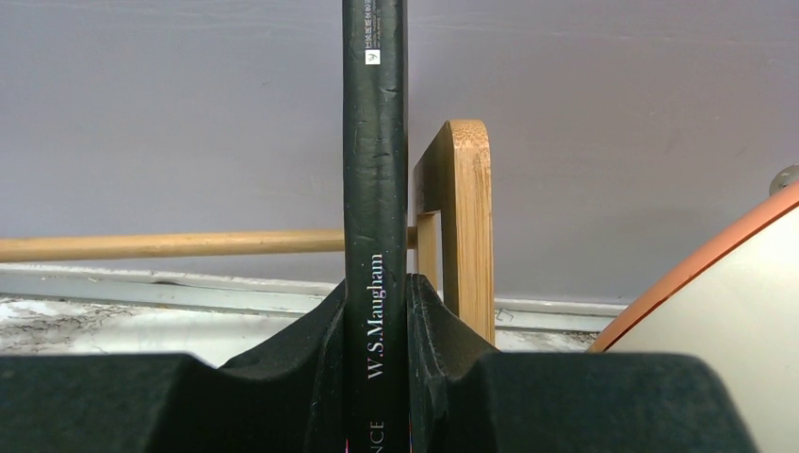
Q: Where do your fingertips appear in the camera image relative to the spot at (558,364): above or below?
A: above
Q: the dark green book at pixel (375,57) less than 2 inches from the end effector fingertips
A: no
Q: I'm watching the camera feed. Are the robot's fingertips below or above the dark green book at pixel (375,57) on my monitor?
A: below
